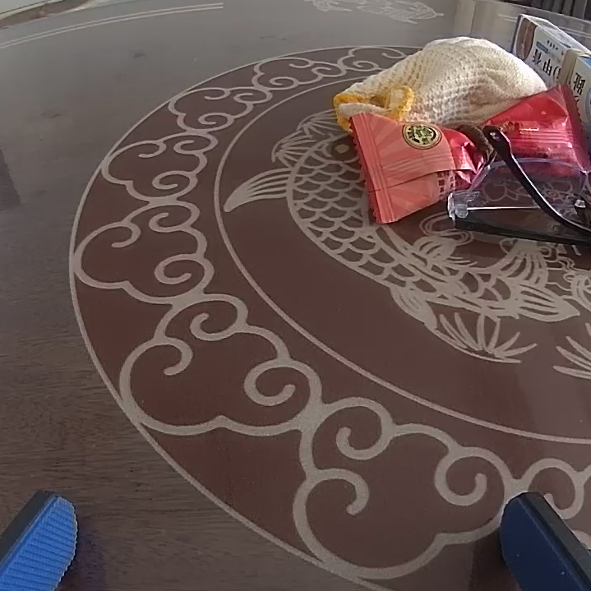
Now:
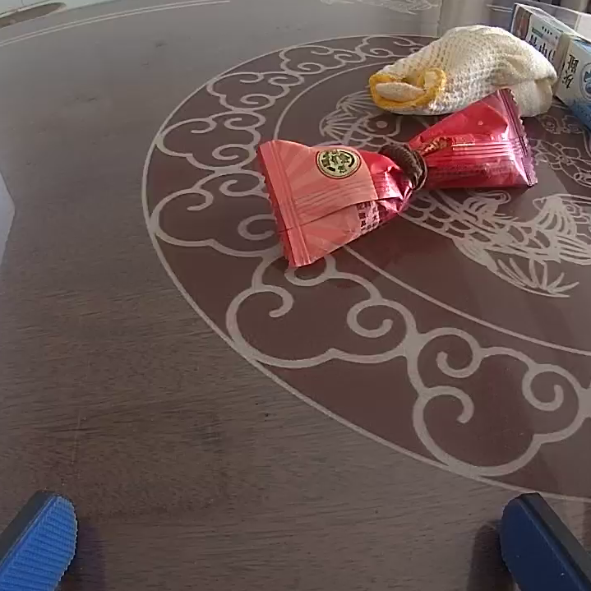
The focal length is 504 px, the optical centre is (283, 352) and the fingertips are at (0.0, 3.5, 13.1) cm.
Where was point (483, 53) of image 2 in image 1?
[461, 67]
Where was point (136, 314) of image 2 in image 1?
[38, 361]
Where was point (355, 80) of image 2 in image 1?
[326, 97]
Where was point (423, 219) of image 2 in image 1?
[360, 263]
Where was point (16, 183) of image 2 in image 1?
out of view
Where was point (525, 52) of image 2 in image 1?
[511, 67]
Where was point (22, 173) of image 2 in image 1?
out of view
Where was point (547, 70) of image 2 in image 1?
[536, 88]
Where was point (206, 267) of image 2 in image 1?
[116, 314]
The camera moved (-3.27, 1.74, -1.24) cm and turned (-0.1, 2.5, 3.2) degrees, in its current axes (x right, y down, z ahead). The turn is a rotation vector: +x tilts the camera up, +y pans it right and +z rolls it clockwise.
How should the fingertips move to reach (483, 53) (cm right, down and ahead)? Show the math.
In image 1: (461, 67)
Lens distortion: too large to triangulate
Depth by eye ≈ 18.7 cm
Right of the camera ≈ 9.1 cm
Down from the camera ≈ -13.6 cm
Offset = (right, down, depth) − fingertips = (9.1, -13.6, 18.7) − (0.0, 3.5, 13.1) = (9.1, -17.1, 5.6) cm
Would the fingertips close on that exact spot? no
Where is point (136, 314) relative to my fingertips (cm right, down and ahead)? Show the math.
In image 1: (38, 361)
Lens distortion: too large to triangulate
Depth by eye ≈ 14.3 cm
Right of the camera = (x − centre x) × depth / focal length = (136 − 283) × 14.3 / 504 = -4.2 cm
Down from the camera = (y − centre y) × depth / focal length = (314 − 352) × 14.3 / 504 = -1.1 cm
Offset = (right, down, depth) − fingertips = (-4.2, -1.1, 14.3) − (0.0, 3.5, 13.1) = (-4.2, -4.6, 1.2) cm
Would the fingertips close on that exact spot? no
